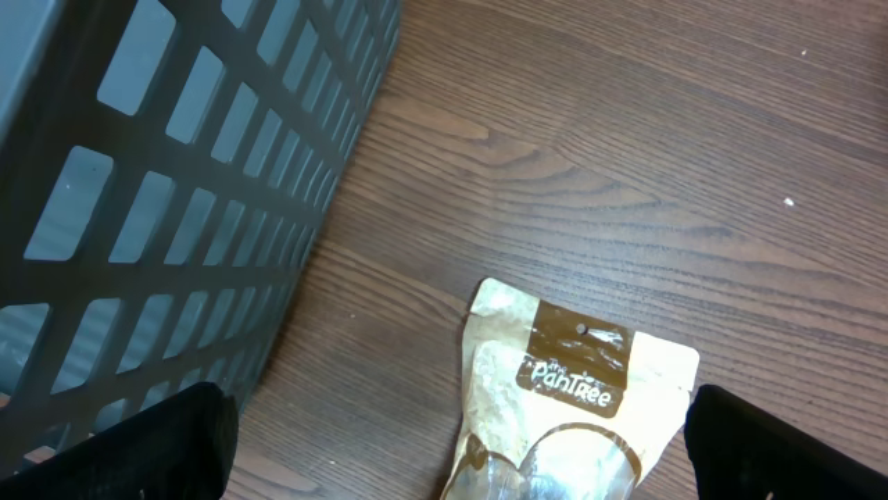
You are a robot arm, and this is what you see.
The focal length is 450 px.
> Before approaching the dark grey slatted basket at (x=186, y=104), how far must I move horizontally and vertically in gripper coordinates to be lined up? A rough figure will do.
Left: 71 mm, up: 54 mm.
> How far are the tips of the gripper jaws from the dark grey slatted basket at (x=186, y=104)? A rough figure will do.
106 mm.
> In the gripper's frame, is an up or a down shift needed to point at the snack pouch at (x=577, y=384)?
Down.
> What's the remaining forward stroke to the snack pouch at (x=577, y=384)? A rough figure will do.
160 mm.
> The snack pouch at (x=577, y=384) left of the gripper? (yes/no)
No.
